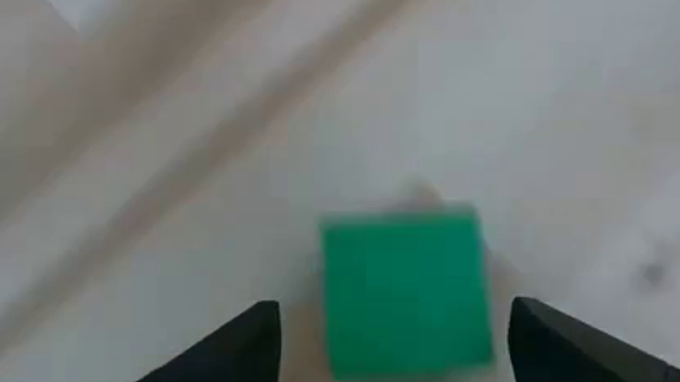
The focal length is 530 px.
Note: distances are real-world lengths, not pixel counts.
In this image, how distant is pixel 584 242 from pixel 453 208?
3.3 cm

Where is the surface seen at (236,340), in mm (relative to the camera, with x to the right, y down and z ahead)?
(-16, 24, 82)

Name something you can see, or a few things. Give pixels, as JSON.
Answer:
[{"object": "green block", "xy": [407, 291]}]

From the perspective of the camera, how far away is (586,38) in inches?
5.52

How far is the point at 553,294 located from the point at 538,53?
0.06m

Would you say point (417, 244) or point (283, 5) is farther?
point (283, 5)

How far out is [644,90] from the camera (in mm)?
137

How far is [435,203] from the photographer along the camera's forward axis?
0.423ft

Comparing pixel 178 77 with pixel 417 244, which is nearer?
pixel 417 244

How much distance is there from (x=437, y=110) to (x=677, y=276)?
0.07 metres

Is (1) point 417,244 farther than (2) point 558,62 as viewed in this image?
No

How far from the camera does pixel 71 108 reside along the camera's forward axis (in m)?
0.13

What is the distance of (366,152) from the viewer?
13.2cm

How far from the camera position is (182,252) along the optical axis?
0.13m

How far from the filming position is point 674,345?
0.12 m

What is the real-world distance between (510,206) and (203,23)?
3.56 inches

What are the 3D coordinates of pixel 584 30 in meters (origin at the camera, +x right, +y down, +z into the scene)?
(0.064, -0.042, 0.141)

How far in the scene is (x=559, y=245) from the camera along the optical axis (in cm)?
12.7
